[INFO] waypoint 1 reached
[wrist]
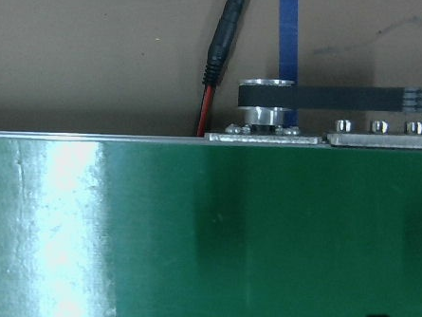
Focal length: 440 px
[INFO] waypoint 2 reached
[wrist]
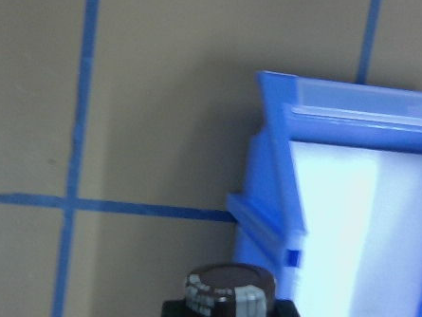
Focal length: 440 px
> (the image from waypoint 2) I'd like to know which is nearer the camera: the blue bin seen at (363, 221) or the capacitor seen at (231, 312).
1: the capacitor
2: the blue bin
1
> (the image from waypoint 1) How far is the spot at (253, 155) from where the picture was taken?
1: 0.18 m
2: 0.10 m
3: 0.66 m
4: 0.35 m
1
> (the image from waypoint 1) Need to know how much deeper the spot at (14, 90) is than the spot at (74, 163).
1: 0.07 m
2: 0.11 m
1
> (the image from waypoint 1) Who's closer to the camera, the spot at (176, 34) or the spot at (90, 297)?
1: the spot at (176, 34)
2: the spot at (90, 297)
2
